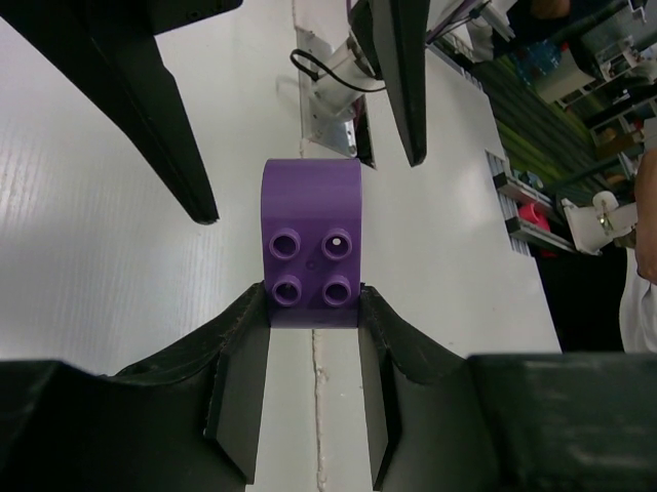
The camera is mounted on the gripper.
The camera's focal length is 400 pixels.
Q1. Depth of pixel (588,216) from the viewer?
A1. Roughly 96.8 centimeters.

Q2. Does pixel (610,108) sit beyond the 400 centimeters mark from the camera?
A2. yes

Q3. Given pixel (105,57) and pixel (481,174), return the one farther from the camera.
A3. Pixel (481,174) lies farther out.

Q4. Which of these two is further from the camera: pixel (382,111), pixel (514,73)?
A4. Pixel (514,73) is the farther one.

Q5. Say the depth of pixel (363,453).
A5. It's about 39.3 centimeters away.

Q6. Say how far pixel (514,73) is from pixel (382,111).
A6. I get 423.7 centimeters.

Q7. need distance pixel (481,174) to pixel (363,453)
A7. Just about 62.7 centimeters.

